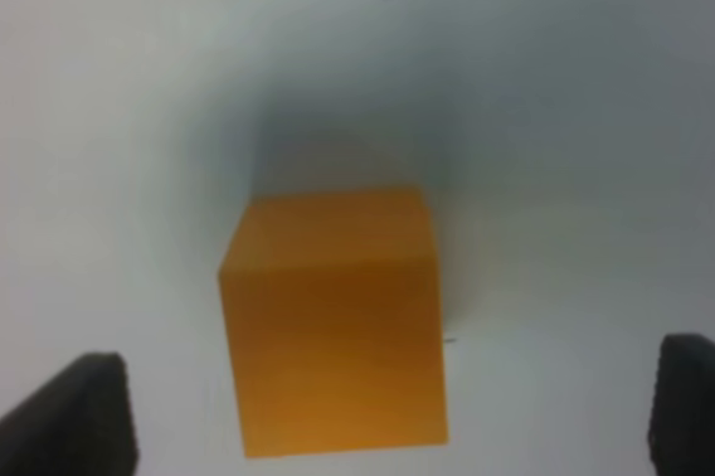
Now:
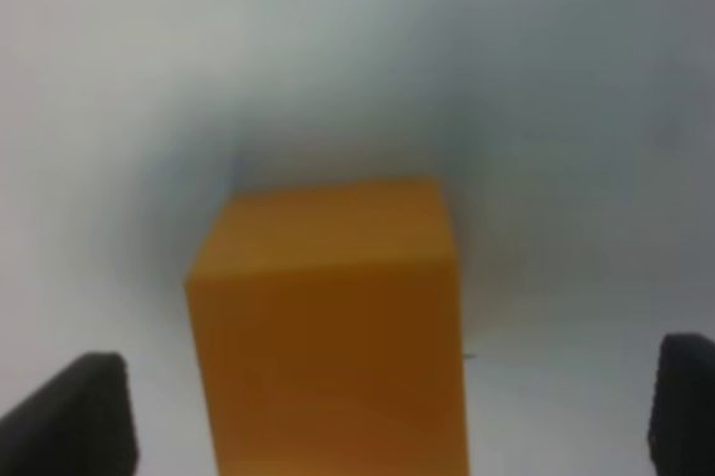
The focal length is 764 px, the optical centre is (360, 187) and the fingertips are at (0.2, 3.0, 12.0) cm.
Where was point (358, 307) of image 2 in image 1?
[360, 296]
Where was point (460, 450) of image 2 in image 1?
[441, 413]
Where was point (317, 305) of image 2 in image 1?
[328, 294]
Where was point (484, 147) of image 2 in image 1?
[464, 163]
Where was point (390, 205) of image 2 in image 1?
[385, 212]
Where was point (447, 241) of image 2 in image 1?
[429, 242]
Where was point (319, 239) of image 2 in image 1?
[327, 241]
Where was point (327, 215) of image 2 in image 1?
[333, 221]
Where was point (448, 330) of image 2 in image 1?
[433, 315]
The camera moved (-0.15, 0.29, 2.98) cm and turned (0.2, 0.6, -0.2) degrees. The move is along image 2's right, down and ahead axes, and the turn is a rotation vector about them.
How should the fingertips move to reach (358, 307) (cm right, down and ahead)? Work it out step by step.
In image 1: (360, 296)
Lens distortion: small
Without the rotation = (360, 296) rotated by (-0.2, -0.6, 0.2) degrees = (352, 299)
Parallax in y = 299 − 307 = -8 px, too small to triangulate
Estimated depth ≈ 11.7 cm
Right of the camera = (x − centre x) × depth ÷ focal length = (358 − 360) × 11.7 ÷ 764 = 0.0 cm
Down from the camera = (y − centre y) × depth ÷ focal length = (307 − 187) × 11.7 ÷ 764 = 1.8 cm
From the fingertips = (right, down, depth) − fingertips = (0.0, 1.8, 11.7) − (0.2, 3.0, 12.0) = (-0.2, -1.2, -0.3) cm
Between the fingers? maybe
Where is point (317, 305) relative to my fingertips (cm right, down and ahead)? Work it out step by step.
In image 1: (328, 294)
Lens distortion: small
Without the rotation = (328, 294) rotated by (-0.2, -0.6, 0.2) degrees = (320, 297)
Parallax in y = 297 − 305 = -8 px, too small to triangulate
Estimated depth ≈ 11.7 cm
Right of the camera = (x − centre x) × depth ÷ focal length = (317 − 360) × 11.7 ÷ 764 = -0.7 cm
Down from the camera = (y − centre y) × depth ÷ focal length = (305 − 187) × 11.7 ÷ 764 = 1.8 cm
From the fingertips = (right, down, depth) − fingertips = (-0.7, 1.8, 11.7) − (0.2, 3.0, 12.0) = (-0.9, -1.2, -0.3) cm
Between the fingers? maybe
